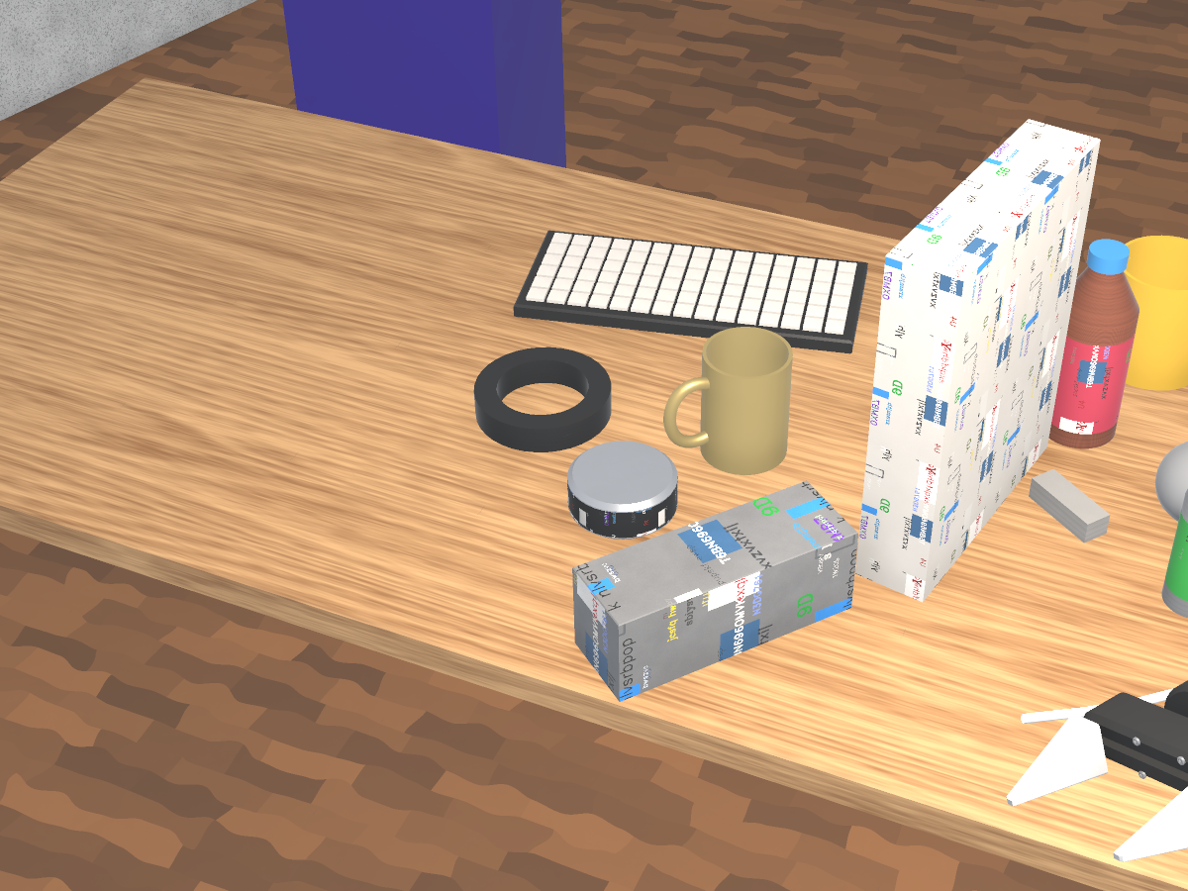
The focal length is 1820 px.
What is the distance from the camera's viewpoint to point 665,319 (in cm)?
159.1

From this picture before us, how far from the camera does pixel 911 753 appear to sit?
1.210m

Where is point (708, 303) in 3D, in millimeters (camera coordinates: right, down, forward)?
(101, -125, 1604)

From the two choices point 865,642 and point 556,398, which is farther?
point 556,398

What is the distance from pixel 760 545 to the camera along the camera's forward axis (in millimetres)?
1265

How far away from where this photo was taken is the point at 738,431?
1.416 m

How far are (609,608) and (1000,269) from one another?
344 millimetres

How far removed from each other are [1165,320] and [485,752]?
1031mm

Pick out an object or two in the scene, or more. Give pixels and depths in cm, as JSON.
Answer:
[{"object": "box", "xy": [713, 589], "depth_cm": 123.2}, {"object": "mug", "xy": [1159, 312], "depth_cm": 147.4}]

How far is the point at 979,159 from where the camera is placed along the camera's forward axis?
3.262 meters

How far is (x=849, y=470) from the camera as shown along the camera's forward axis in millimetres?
1444

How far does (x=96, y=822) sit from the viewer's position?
6.899ft

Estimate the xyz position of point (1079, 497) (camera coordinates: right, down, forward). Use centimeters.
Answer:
(37.0, 4.0, 138.4)

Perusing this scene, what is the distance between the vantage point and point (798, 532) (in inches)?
50.23

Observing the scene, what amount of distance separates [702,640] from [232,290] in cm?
63.9

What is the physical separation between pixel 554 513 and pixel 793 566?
228 mm

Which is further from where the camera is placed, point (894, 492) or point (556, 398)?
point (556, 398)

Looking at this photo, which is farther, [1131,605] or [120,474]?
[120,474]
